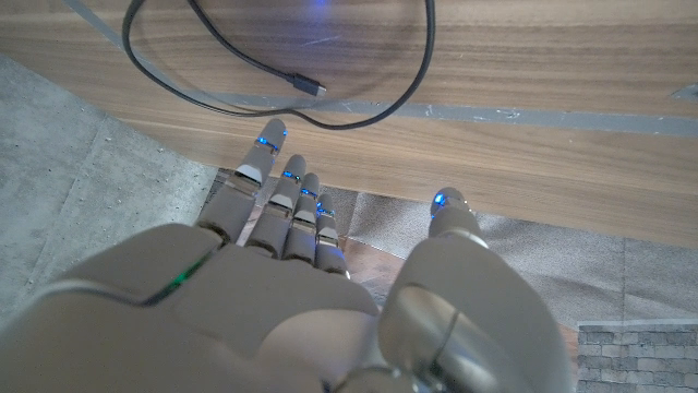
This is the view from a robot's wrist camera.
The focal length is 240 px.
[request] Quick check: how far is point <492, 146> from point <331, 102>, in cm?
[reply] 15.9
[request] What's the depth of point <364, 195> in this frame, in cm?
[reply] 47.5
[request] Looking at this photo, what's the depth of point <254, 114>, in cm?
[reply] 26.7
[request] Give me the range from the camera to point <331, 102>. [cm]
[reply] 22.3
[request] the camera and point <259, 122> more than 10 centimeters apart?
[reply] Yes
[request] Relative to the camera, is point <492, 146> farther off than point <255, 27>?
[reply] Yes
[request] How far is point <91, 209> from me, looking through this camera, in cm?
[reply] 40.0
